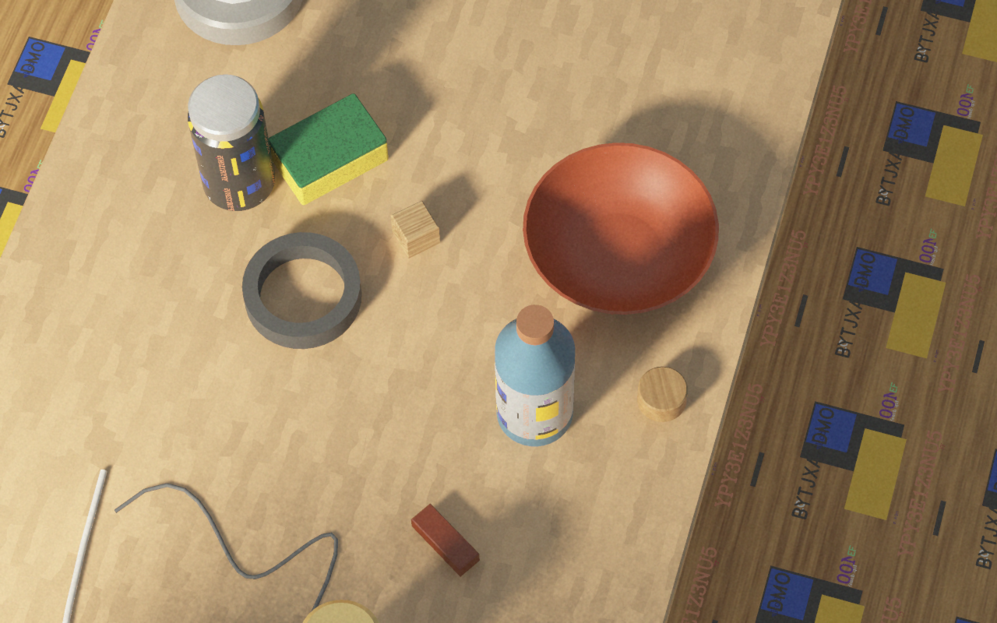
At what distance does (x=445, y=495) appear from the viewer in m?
2.176

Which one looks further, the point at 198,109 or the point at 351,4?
the point at 351,4

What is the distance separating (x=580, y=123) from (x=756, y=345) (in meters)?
0.648

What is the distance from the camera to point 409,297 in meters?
2.262

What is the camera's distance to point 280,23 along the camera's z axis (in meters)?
2.377

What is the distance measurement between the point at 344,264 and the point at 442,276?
0.088 m

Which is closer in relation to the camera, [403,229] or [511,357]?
[511,357]

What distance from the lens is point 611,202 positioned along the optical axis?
2.297m

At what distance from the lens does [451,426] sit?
220.5 cm

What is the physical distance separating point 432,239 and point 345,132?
127 mm

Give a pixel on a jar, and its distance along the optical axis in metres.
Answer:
(230, 142), 2.198 metres

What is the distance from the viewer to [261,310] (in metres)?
2.231

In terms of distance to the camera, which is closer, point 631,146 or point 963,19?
point 631,146

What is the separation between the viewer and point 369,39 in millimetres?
2386

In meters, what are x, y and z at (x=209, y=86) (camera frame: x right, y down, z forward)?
(-0.248, -0.193, 2.204)

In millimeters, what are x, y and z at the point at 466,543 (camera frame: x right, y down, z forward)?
(-26, 193, 2137)

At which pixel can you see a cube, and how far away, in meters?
(415, 229), 2.258 meters

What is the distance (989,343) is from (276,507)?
105.8 centimetres

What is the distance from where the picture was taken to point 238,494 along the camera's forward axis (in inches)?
85.78
